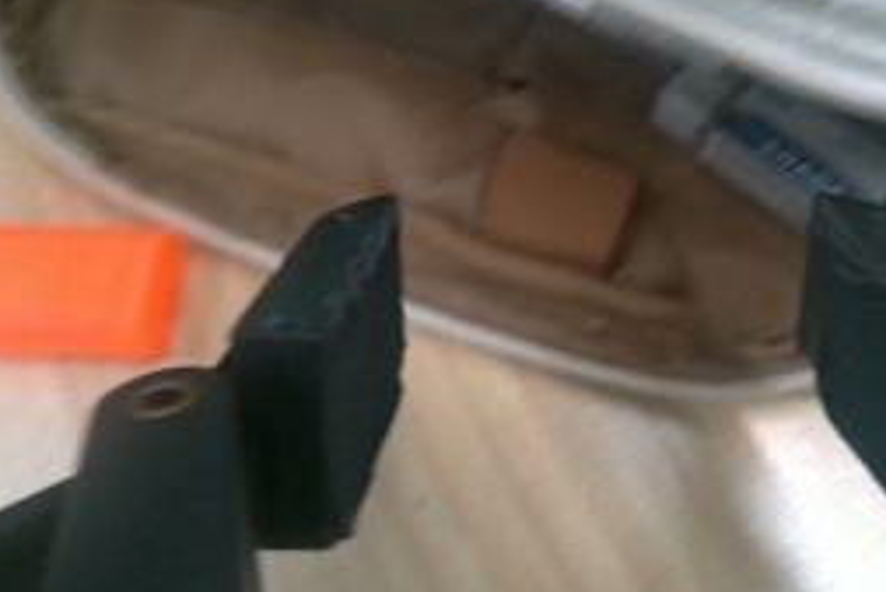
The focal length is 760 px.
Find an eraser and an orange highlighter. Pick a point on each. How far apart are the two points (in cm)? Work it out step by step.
Eraser: at (562, 194), depth ≈ 13.9 cm
Orange highlighter: at (1, 288), depth ≈ 13.9 cm
Gap across the image ≈ 10.4 cm
Depth gap = 13.9 - 13.9 = 0.0 cm
Distance = √(gap across the image² + depth gap²) = √(10.4² + 0.0²) = 10.4 cm
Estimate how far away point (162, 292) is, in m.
0.143
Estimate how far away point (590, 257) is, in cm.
13.8
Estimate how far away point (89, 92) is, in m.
0.162
